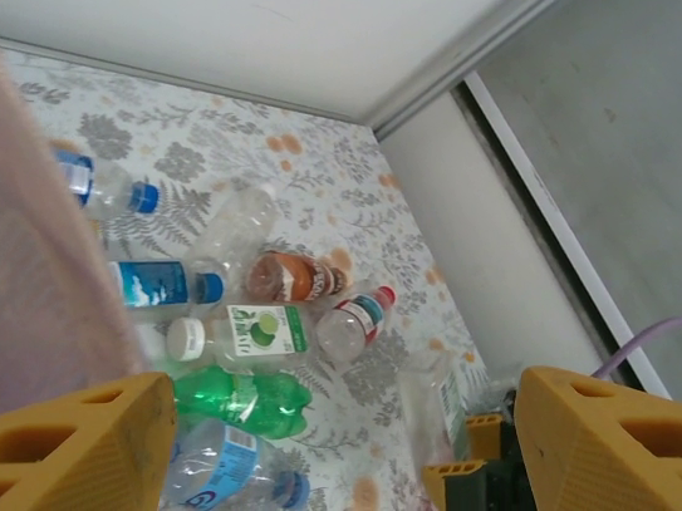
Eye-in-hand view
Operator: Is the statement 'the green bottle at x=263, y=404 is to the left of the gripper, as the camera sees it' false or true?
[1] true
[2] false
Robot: [1]
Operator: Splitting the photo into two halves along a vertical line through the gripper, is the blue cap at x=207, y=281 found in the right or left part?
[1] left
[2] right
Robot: [1]
